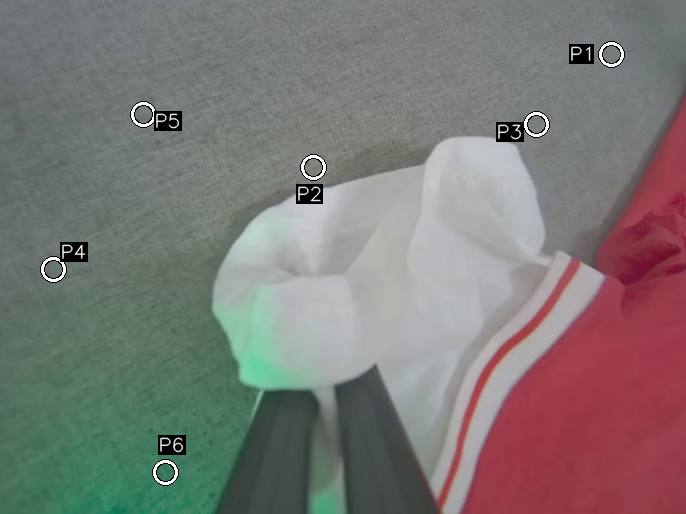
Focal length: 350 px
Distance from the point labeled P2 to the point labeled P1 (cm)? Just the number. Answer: 25.9
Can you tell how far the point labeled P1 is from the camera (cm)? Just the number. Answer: 24.5
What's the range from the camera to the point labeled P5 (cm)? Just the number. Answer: 11.8
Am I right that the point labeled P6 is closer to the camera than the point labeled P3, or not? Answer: Yes
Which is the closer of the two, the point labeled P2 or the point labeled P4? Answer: point labeled P4
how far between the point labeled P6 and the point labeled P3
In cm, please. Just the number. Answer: 22.9
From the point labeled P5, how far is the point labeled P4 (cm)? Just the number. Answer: 6.1
